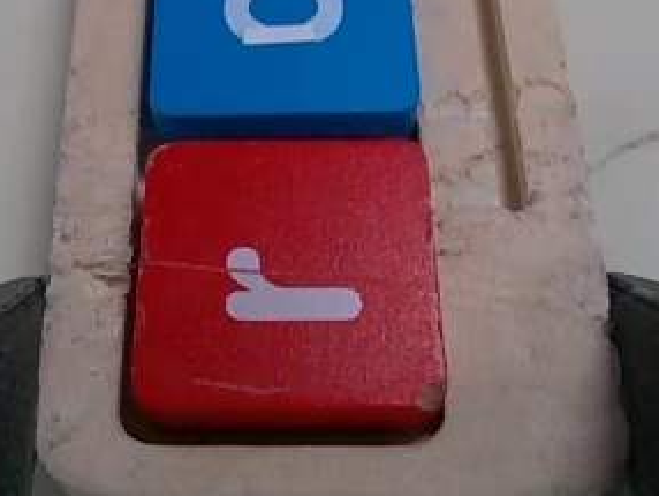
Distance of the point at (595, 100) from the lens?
The camera is 10.9 cm from the point at (595, 100).
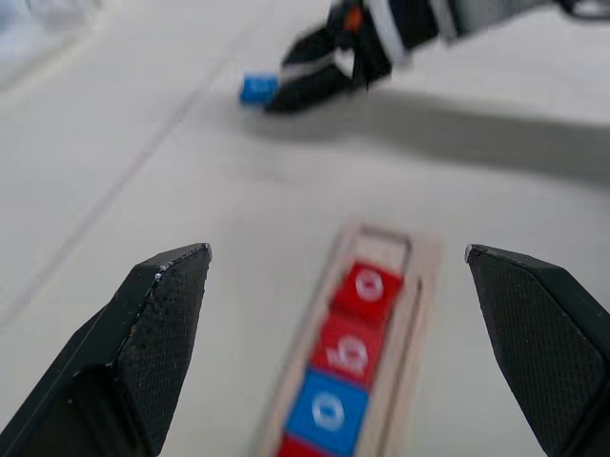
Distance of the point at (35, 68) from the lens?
The camera is 35.9 cm from the point at (35, 68).
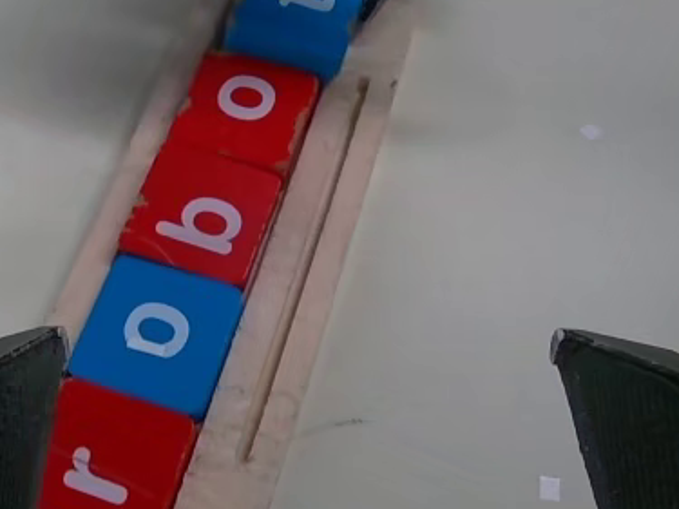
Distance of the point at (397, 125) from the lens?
The camera is 19.3 cm from the point at (397, 125).
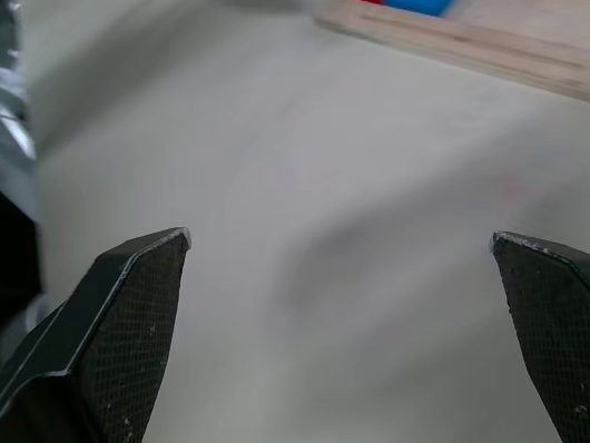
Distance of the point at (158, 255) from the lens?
The camera is 8.5 cm from the point at (158, 255).
